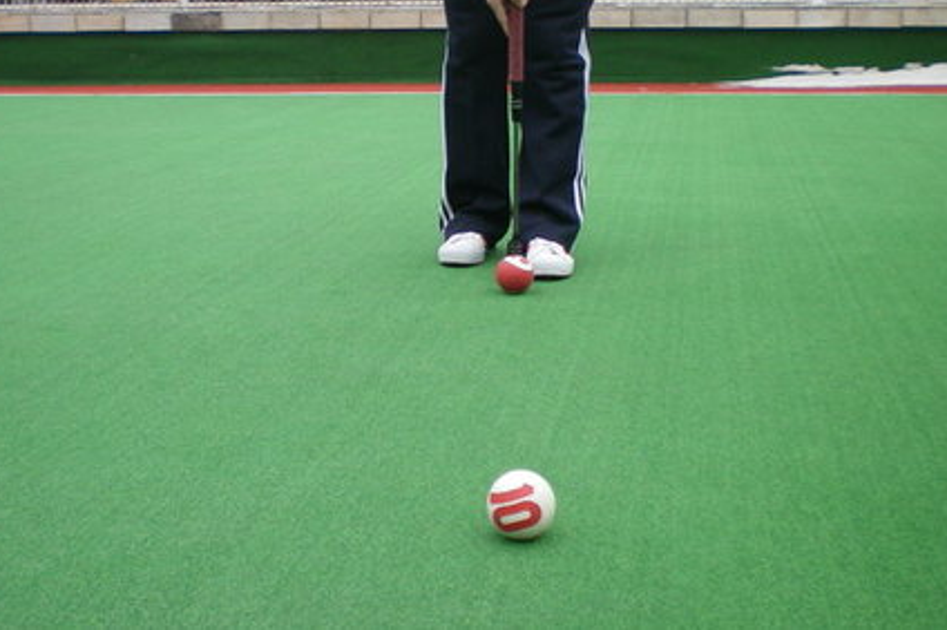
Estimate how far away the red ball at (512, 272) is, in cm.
293.0
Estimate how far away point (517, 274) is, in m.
2.893
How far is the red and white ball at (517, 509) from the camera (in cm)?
163.0
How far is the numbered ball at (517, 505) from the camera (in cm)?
163.0
